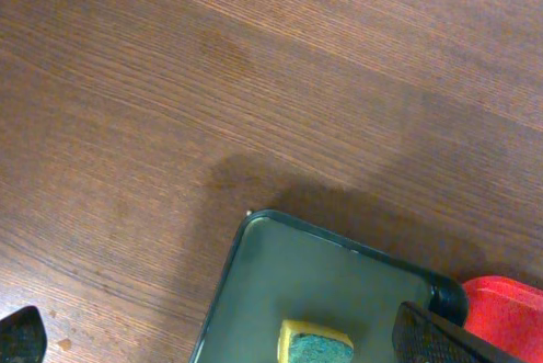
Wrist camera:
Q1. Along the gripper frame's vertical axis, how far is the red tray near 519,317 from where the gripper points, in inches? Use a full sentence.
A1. The up/down offset of the red tray near 519,317 from the tool axis, in the gripper's own frame, is 6.2 inches down.

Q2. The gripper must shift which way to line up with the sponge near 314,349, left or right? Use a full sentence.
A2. To grasp the sponge near 314,349, the jaws have to slide right.

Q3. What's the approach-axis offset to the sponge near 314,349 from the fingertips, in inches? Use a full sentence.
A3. In the pointing direction, the distance still to close between the jaws and the sponge near 314,349 is 5.1 inches.

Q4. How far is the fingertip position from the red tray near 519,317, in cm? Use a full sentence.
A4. The straight-line distance between the gripper tips and the red tray near 519,317 is 34.5 centimetres.

